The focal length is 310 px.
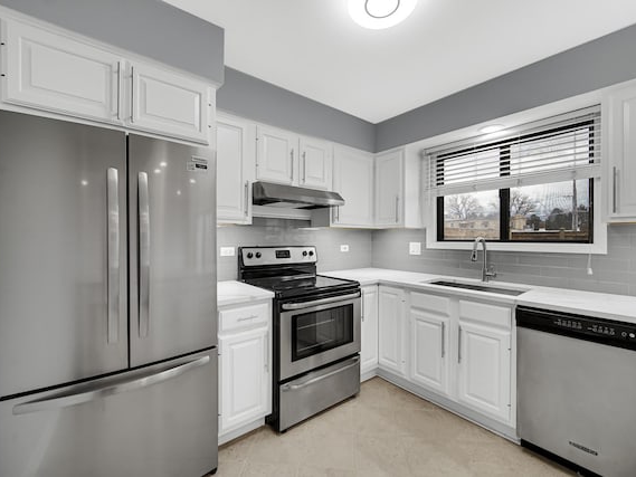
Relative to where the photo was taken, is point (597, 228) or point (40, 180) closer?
point (40, 180)

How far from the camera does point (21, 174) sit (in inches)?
49.6

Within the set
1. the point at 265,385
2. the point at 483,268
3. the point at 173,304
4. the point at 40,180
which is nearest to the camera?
the point at 40,180

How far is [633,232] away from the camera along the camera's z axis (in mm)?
1978

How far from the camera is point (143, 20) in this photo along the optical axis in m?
1.64

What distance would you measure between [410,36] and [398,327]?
87.1 inches

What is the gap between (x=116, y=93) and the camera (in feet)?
5.17

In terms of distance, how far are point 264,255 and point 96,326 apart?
4.79ft

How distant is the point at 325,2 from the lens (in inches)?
65.0

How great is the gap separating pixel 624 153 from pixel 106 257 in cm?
286

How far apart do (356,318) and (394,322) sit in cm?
39

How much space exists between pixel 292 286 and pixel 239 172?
3.17 ft

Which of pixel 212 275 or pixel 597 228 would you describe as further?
pixel 597 228

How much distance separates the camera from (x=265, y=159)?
2.52m

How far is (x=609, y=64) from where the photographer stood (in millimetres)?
1808

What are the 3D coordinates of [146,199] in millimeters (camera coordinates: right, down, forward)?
(-827, -189, 1508)

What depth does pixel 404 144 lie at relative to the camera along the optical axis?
308cm

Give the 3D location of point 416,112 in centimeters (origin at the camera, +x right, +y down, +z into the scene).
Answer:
(96, -123, 295)

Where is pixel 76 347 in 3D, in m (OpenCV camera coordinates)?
(-1.04, 0.47, 1.35)

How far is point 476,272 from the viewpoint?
2806 millimetres

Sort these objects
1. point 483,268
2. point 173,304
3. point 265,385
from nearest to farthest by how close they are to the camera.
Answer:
point 173,304 → point 265,385 → point 483,268

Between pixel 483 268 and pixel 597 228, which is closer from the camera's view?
pixel 597 228

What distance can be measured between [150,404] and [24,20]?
6.01 ft
